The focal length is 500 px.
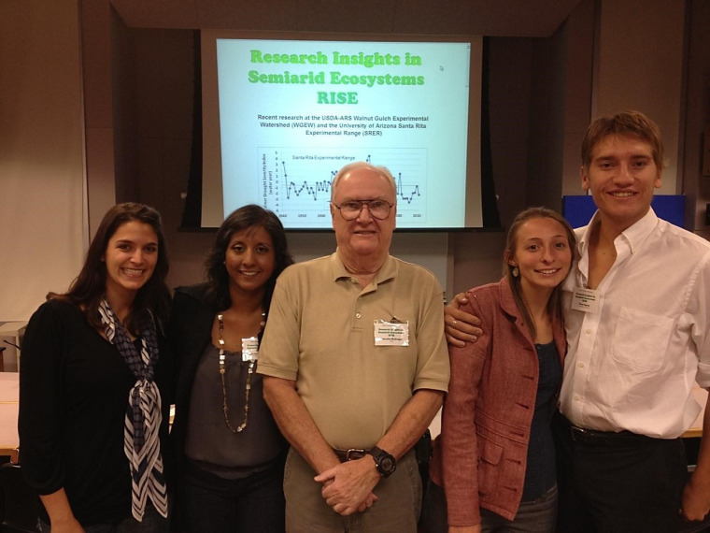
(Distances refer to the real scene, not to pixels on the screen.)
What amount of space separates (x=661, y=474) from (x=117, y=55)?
4461 millimetres

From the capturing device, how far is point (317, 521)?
4.79ft

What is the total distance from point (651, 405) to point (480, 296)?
0.57 m

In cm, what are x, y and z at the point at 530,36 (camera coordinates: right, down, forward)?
(146, -192, 421)

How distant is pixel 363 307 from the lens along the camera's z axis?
4.91 ft

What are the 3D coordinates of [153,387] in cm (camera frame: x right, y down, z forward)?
(-62, 37, 156)

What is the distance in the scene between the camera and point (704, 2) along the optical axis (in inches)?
154

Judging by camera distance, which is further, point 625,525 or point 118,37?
point 118,37

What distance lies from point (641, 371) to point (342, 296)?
2.94 ft

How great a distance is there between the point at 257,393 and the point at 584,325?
104 centimetres

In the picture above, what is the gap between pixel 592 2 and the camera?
3.99 m

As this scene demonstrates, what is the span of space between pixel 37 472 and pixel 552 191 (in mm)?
4050

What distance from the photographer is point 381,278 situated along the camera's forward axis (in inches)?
60.3

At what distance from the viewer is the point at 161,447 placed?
1621mm

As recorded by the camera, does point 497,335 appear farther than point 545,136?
No

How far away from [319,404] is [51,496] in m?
0.80

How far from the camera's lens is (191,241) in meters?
4.53

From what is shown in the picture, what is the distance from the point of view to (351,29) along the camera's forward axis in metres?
4.06

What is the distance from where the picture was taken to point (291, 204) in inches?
166

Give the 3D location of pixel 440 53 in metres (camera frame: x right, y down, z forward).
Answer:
(0.70, -1.74, 4.14)

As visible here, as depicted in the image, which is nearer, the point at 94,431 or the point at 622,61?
the point at 94,431
